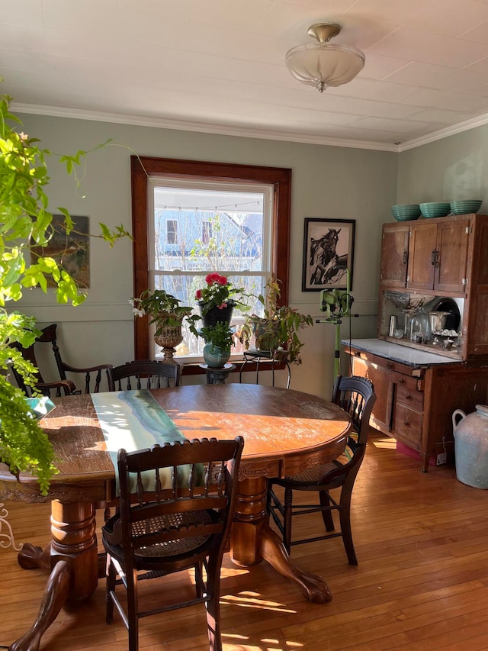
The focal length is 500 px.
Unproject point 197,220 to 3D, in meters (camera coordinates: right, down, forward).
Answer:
(-0.41, -0.94, 4.44)

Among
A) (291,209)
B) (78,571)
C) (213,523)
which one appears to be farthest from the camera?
(291,209)

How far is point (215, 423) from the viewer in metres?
2.44

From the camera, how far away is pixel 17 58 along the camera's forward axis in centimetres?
289

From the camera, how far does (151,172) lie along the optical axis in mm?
4152

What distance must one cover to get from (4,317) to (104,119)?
3190 mm

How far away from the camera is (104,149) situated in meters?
3.93

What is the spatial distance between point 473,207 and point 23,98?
343 centimetres

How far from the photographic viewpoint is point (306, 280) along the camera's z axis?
4703 mm

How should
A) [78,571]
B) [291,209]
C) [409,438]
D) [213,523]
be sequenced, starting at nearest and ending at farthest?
[213,523], [78,571], [409,438], [291,209]

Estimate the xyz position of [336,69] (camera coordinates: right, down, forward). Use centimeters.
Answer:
(47, -130, 253)

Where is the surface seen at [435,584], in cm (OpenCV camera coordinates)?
(95, 128, 248)

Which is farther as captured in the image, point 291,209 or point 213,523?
point 291,209

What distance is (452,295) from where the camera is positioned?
3.83 m

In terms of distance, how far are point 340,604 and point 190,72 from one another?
3.03 metres

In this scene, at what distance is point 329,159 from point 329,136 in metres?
0.20

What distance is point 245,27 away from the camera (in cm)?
246

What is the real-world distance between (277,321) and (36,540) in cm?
234

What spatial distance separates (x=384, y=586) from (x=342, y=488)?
49 centimetres

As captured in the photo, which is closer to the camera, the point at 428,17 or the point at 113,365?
the point at 428,17

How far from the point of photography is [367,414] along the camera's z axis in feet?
8.16

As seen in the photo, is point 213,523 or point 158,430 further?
point 158,430

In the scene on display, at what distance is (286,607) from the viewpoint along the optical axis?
227cm
